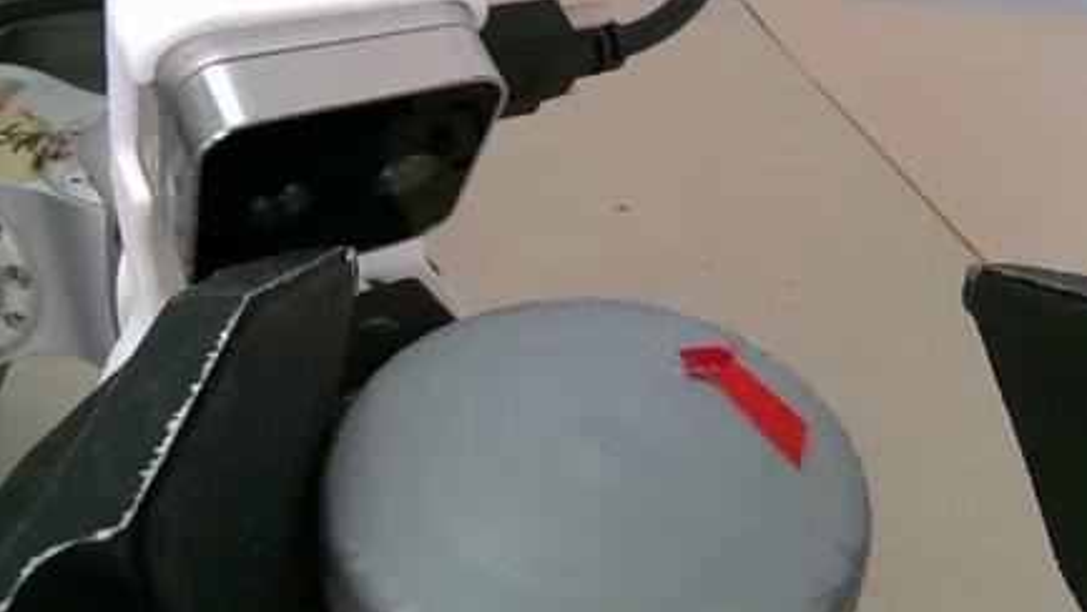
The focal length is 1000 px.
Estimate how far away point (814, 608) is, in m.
0.073
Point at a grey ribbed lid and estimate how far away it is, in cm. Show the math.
Pixel: (601, 500)
Opposite edges: (335, 443), (862, 582)
Apparent size = √((862 − 335)² + (582 − 443)²) = 545 px
Physical size ≈ 4.5 cm
Depth = focal length × physical size / apparent size = 1000 × 4.5 / 545 = 8.3 cm
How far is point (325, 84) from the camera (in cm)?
11.6
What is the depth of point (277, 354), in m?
0.077
